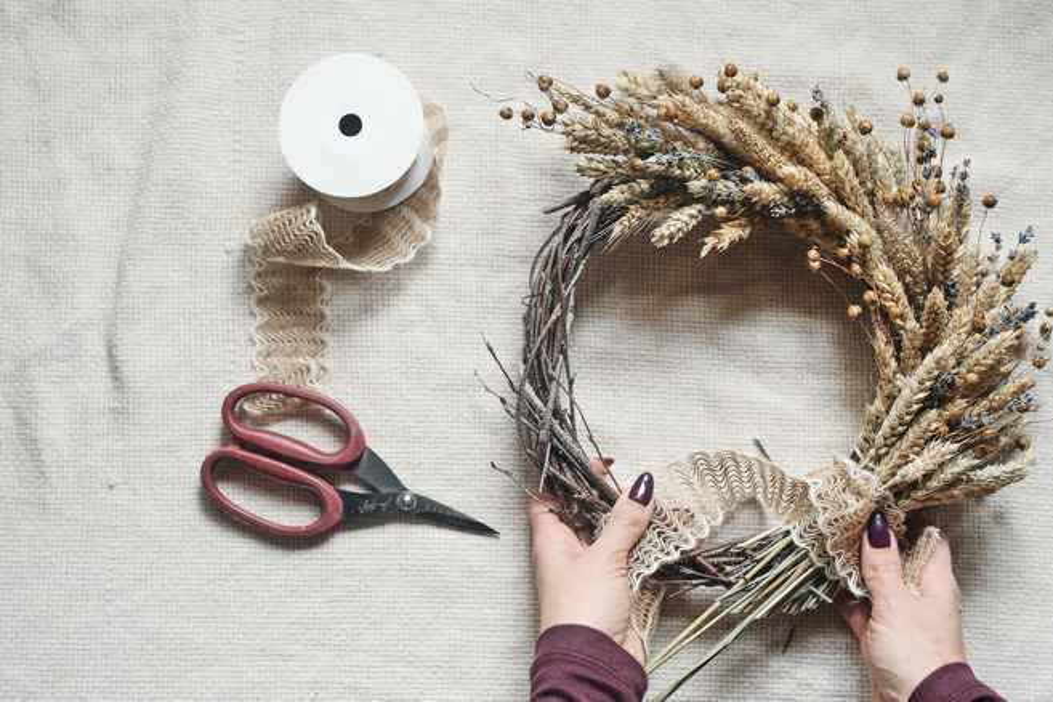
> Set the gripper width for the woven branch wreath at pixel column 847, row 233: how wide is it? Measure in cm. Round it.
29 centimeters
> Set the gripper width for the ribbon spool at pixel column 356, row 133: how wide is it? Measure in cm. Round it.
9 centimeters
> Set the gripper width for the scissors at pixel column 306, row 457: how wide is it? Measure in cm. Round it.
8 centimeters
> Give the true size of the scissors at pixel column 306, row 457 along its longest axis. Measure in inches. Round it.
6 inches
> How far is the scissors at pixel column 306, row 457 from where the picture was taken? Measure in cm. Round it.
64 centimeters
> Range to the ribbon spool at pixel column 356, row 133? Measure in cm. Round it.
61 centimeters
